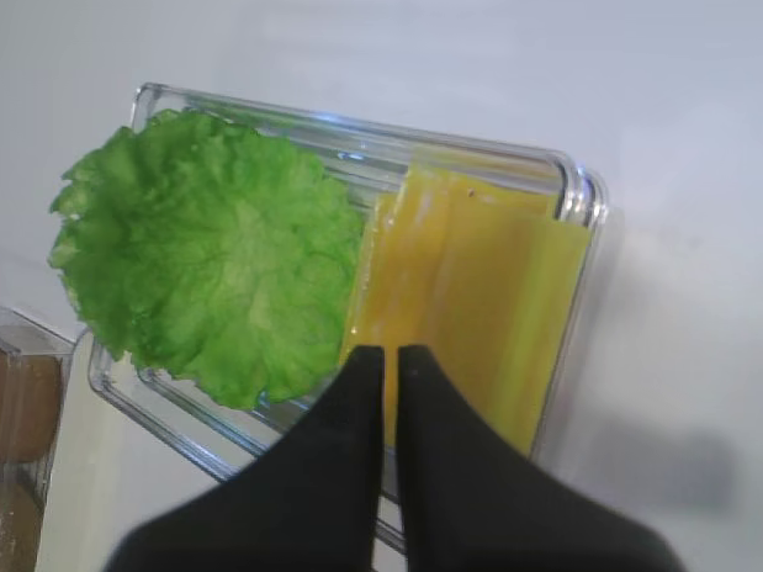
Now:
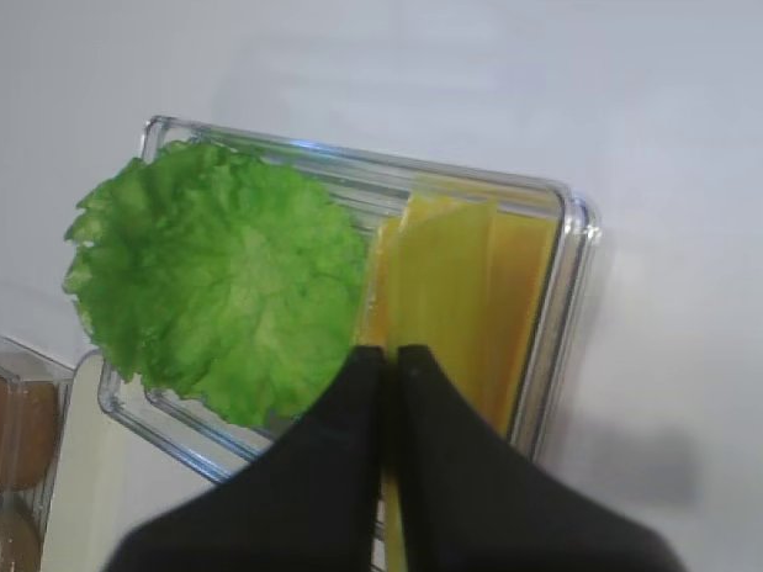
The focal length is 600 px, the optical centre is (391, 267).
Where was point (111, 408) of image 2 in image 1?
[101, 387]
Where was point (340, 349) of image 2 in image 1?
[334, 331]
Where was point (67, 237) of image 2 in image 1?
[52, 209]
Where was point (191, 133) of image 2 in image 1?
[185, 102]
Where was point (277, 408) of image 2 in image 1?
[269, 391]
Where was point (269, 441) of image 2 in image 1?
[263, 427]
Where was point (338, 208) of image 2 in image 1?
[334, 183]
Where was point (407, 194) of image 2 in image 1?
[405, 168]
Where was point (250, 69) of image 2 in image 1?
[250, 37]
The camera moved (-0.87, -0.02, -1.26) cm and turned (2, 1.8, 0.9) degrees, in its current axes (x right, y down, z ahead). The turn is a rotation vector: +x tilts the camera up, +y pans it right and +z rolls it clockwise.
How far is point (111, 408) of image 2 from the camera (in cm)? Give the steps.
In image 1: (101, 387)
Lens distortion: small
Corrected for the turn = (101, 387) rotated by (-2, -1.8, -0.9) degrees = (77, 416)
Parallax in x = 77 − 111 = -34 px
Pixels from centre = 77 − 391 = -314 px
Depth = (focal length × move right − pixels from centre × move ahead) ÷ parallax = (600 × (-0.87) − (-314) × (-1.26)) ÷ (-34) = (-522 − 395.64) ÷ (-34) = -917.64 ÷ (-34) = 27.0 cm
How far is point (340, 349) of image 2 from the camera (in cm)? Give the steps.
In image 1: (334, 331)
Lens distortion: small
Corrected for the turn = (334, 331) rotated by (-2, -1.8, -0.9) degrees = (316, 354)
Parallax in x = 316 − 340 = -24 px
Pixels from centre = 316 − 391 = -75 px
Depth = (focal length × move right − pixels from centre × move ahead) ÷ parallax = (600 × (-0.87) − (-75) × (-1.26)) ÷ (-24) = (-522 − 94.5) ÷ (-24) = -616.5 ÷ (-24) = 25.7 cm
